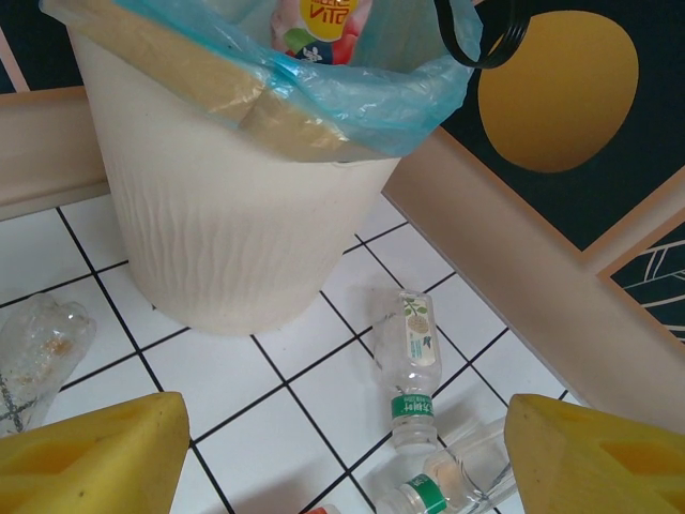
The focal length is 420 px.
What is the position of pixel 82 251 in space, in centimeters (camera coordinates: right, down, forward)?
(-26.7, -0.9, 43.6)

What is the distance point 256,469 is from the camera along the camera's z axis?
14.34 inches

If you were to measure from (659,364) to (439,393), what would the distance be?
274 mm

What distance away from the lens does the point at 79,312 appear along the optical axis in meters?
0.398

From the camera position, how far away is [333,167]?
0.254 m

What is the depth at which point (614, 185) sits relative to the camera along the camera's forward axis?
469mm

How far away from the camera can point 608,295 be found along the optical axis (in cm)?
51.4

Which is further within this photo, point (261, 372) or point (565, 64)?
point (565, 64)

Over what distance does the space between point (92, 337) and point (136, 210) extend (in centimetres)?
15.2

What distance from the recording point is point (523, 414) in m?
0.085

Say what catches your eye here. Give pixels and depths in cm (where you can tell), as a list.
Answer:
- crushed bottle (31, 352): 36.5 cm
- pink-labelled bottle (316, 25)

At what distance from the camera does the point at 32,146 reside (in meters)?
0.435

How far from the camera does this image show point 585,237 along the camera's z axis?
20.09 inches

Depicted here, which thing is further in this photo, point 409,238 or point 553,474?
point 409,238

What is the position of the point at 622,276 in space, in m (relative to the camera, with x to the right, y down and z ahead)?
(0.333, 0.020, 0.496)

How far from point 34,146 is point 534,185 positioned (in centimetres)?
57.4

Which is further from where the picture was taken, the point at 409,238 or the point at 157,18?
the point at 409,238
